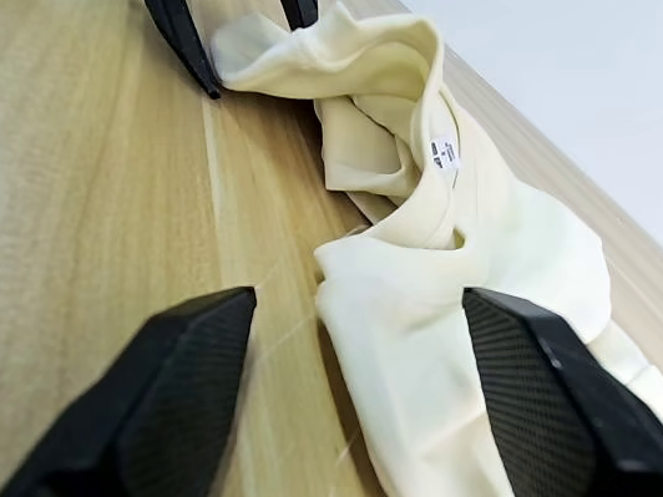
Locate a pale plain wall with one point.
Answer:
[567, 24]

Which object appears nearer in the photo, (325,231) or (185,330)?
(185,330)

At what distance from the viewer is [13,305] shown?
8.8 cm

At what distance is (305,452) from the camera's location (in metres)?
0.098

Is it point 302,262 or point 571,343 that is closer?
point 571,343

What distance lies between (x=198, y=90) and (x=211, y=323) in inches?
6.32

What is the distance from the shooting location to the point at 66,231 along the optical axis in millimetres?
107

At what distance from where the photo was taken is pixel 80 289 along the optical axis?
98 mm

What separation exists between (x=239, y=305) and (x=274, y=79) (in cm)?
13.6

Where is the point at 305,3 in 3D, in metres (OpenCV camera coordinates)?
(-0.014, -0.128, 0.205)

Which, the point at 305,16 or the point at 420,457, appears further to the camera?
the point at 305,16

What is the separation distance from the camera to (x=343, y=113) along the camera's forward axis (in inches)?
7.78

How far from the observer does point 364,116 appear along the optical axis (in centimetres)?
19.9

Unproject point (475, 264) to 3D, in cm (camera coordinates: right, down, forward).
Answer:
(6.2, 0.7, 16.4)

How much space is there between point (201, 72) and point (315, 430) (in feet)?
0.551

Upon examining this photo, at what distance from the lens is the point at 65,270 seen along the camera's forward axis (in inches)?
3.92

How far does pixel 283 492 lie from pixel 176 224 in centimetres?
9.0

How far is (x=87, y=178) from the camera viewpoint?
12.3 centimetres
